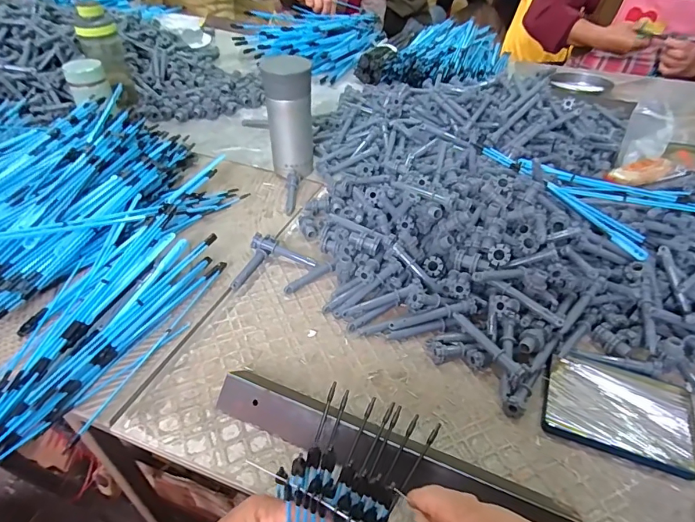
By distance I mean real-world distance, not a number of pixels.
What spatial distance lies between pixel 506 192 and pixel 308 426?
369 millimetres

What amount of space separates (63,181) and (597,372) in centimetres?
68.0

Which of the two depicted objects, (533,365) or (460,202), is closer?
(533,365)

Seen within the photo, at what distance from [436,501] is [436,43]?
107.8 centimetres

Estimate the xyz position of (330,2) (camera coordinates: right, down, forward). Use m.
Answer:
(-0.045, -0.690, 1.246)

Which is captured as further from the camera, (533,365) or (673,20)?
(673,20)

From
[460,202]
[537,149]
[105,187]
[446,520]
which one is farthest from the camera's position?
[537,149]

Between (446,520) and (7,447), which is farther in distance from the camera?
(7,447)

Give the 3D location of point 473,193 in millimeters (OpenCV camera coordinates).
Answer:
(162, -85, 578)

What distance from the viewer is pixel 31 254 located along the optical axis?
0.525m

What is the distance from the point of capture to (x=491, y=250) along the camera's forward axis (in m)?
0.498

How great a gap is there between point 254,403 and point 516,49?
1847 millimetres

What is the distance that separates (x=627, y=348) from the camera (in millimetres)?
456

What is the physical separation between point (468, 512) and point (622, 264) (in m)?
0.437

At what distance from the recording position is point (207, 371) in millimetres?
451

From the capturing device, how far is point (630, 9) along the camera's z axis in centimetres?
121.7

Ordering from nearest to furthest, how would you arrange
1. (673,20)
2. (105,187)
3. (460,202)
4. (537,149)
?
(460,202), (105,187), (537,149), (673,20)

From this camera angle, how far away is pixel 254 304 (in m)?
0.526

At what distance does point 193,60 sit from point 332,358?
85.5 centimetres

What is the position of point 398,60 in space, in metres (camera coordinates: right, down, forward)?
(0.114, -0.439, 1.014)

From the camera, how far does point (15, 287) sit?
497mm

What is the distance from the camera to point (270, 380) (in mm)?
434

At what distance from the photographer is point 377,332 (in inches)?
19.28
